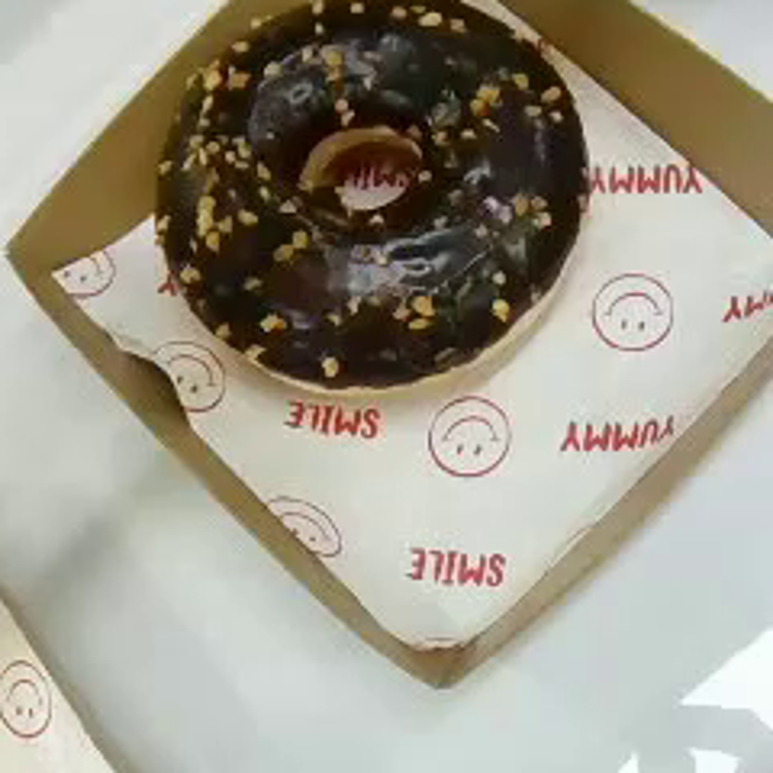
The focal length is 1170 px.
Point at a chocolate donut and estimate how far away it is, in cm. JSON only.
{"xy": [394, 294], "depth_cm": 22.6}
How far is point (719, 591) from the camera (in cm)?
23.6
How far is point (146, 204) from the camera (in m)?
0.26
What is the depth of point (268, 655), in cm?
24.3
